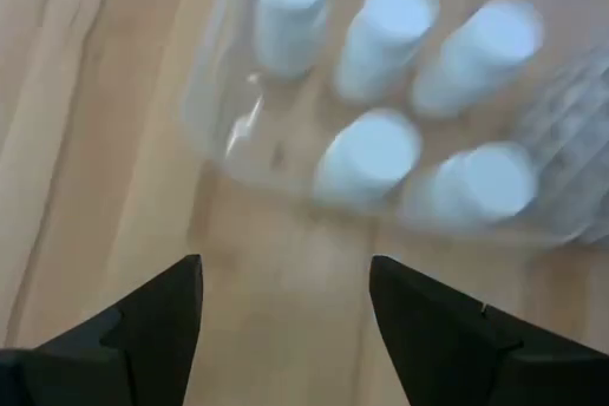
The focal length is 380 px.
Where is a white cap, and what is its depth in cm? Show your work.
Location: (501, 34)
Endpoints: (476, 11), (528, 60)
Span in pixels = √((528 - 476)² + (60 - 11)²) = 71 px
Physical span ≈ 3.7 cm
Distance = focal length · physical span / span in pixels = 380 · 3.7 / 71 = 19.8 cm
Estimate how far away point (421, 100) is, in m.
0.252
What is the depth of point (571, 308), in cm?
25.5
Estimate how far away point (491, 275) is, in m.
0.259
